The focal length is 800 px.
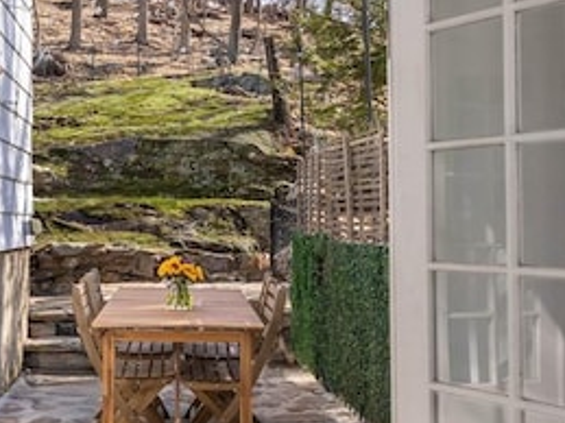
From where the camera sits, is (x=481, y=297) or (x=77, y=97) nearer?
(x=481, y=297)

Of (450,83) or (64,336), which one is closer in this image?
(450,83)

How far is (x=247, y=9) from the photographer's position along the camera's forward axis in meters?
17.9

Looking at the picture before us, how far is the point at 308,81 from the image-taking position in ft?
42.0

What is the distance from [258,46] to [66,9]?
15.1ft

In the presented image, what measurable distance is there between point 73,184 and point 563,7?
968 cm

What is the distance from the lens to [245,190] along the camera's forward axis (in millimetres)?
11612

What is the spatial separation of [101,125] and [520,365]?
10.8 meters

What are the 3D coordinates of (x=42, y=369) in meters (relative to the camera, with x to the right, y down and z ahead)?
(-2.03, 1.35, 6.60)

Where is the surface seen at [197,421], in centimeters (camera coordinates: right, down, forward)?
(-46, 112, 426)

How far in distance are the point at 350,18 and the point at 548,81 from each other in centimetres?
759

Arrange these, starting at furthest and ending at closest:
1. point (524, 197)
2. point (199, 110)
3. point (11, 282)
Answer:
point (199, 110)
point (11, 282)
point (524, 197)

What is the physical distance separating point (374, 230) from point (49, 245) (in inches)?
192

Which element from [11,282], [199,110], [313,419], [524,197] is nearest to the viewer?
[524,197]

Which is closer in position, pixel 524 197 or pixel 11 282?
pixel 524 197

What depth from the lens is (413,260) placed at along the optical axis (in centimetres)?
276

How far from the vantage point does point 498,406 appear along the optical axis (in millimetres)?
2604

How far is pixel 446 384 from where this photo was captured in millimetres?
2704

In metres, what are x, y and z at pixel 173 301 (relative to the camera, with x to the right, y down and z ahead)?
(-0.61, 0.50, 4.42)

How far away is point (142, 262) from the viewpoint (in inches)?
367

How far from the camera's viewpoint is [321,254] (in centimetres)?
638

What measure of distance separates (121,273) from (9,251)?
2.99 m

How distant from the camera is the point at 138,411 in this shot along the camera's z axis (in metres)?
3.93
